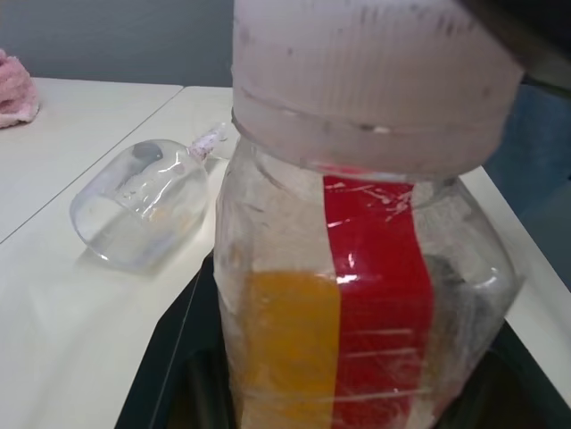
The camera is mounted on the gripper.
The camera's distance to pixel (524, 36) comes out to 7 cm.
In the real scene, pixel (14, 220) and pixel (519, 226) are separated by 42 cm, point to point.
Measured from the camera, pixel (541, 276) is 25 cm away.
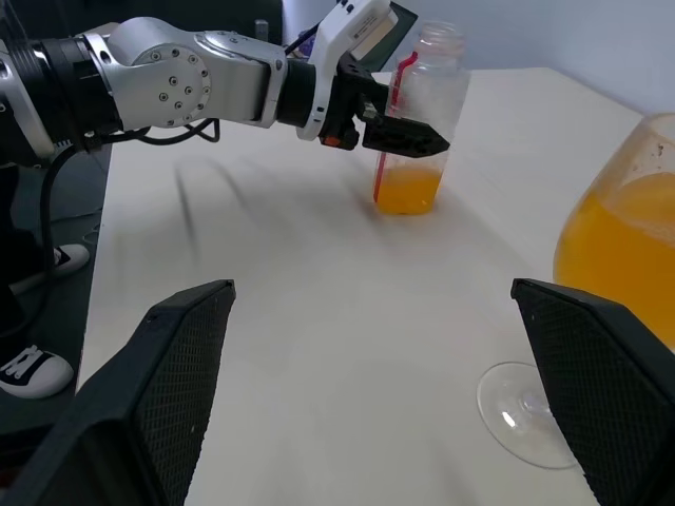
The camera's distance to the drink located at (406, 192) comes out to 38 cm.
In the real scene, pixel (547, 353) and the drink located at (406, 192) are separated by 30 cm, point to point.
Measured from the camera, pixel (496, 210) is 41 cm away.
